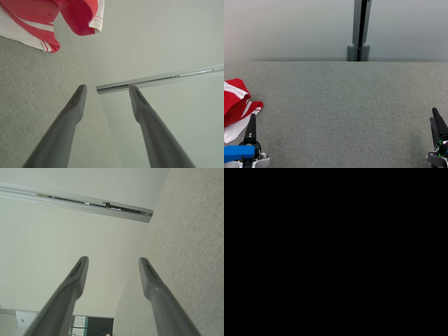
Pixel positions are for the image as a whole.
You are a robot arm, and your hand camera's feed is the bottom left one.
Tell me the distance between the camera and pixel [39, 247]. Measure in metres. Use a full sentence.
Along the camera's viewing axis, pixel [39, 247] is 0.787 meters out.
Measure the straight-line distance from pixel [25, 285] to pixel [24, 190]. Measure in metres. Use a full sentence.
The distance from pixel [25, 285] to pixel [24, 190] is 0.701 meters.
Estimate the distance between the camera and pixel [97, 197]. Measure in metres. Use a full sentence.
Pixel [97, 197] sits 0.628 meters from the camera.
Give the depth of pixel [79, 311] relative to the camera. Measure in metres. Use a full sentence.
Relative to the camera, pixel [79, 311] sits at a depth of 1.179 meters.
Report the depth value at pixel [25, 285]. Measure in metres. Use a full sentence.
The depth at pixel [25, 285] is 0.974 meters.
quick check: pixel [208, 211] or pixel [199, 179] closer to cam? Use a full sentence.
Weighing pixel [208, 211] against pixel [199, 179] for camera distance, the nearer is pixel [208, 211].
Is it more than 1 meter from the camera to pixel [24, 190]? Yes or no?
no
